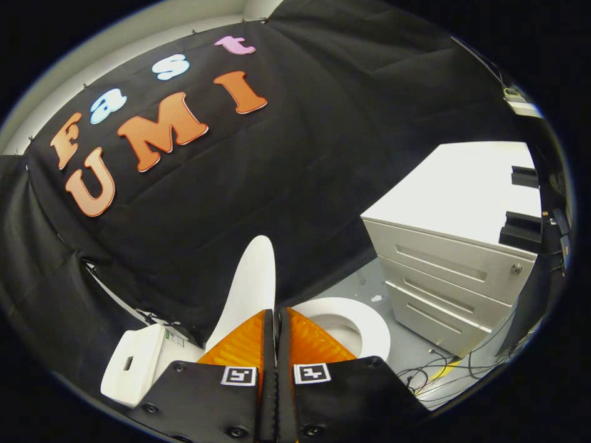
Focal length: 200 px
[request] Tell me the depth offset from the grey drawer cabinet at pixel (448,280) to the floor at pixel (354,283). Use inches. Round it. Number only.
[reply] 36
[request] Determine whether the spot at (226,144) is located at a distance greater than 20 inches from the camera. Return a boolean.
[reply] true
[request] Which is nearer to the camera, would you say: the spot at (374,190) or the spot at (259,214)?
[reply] spot at (259,214)
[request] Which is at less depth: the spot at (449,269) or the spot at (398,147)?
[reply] spot at (449,269)
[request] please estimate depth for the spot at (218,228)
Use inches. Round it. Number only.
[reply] 37
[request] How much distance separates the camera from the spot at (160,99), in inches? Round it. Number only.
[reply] 26
